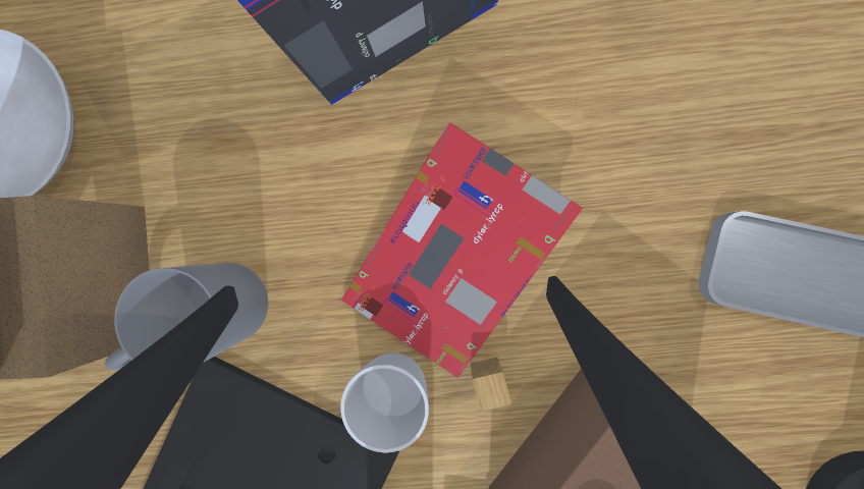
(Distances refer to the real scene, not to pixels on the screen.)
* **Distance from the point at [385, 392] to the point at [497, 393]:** 9 cm
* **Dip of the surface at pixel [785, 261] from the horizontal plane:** 0 deg
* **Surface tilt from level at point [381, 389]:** 0 deg
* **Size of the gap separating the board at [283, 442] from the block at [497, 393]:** 8 cm
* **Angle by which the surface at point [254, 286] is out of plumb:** 2 deg
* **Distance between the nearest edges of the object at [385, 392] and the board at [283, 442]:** 2 cm
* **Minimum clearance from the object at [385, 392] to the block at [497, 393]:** 3 cm
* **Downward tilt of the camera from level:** 87 deg
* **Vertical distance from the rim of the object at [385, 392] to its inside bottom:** 4 cm
